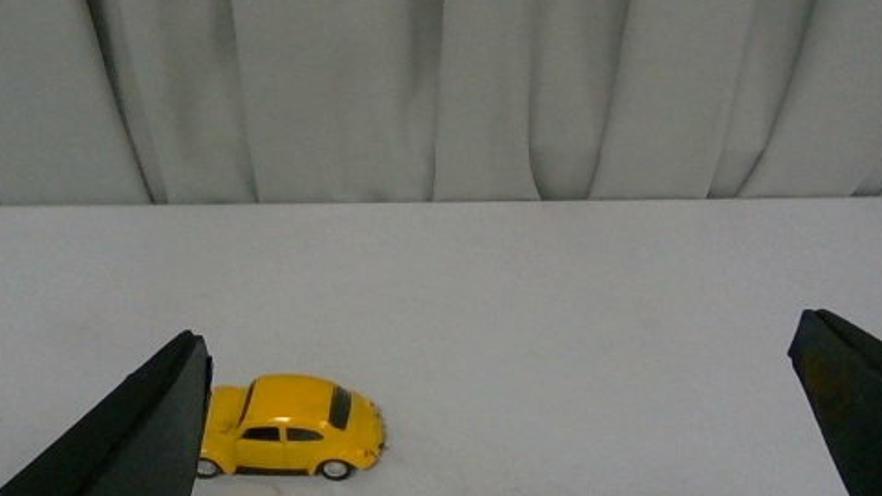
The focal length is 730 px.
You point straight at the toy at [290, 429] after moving 3 inches to the left and 9 inches down.
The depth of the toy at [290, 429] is 14 inches.
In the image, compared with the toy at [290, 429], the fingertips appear higher.
